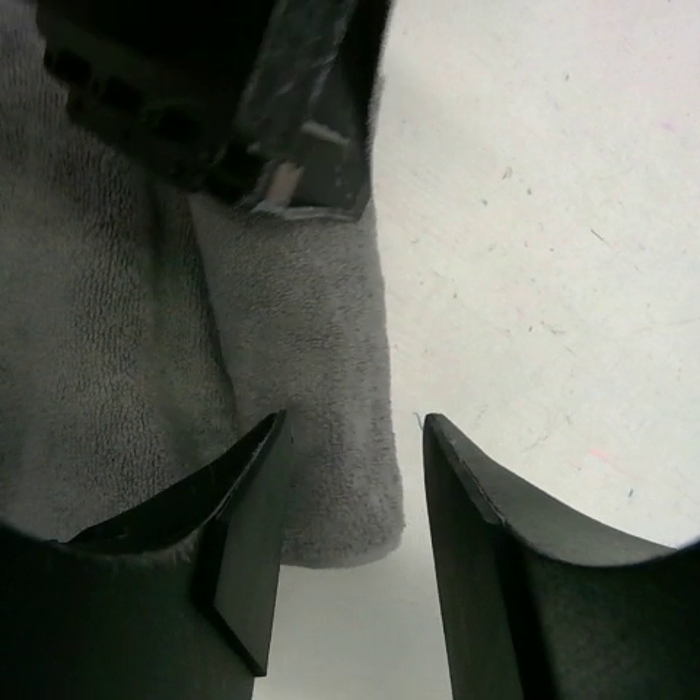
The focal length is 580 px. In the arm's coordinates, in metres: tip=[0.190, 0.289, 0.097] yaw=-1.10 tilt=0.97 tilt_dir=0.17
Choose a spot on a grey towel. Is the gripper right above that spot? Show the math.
Grey towel: at (79, 309)
Spot straight below the gripper: (323, 421)
Offset right in the image ≈ -0.070 m
Offset up in the image ≈ 0.035 m
Image right, in the arm's axes = (cos(yaw), sin(yaw)) = (cos(-1.10), sin(-1.10)) = (0.454, -0.891)
Image up, in the arm's axes = (-sin(yaw), cos(yaw)) = (0.891, 0.454)
Move = offset right * image right + offset up * image up = -0.070 * (0.454, -0.891) + 0.035 * (0.891, 0.454) = (-0.001, 0.078) m
New position = tip + move = (0.190, 0.289) + (-0.001, 0.078) = (0.189, 0.367) m
Length of the move = sqrt((-0.001)^2 + 0.078^2) = 0.078 m
Lined up (within 0.02 m)? 0.078 >= 0.02, so no
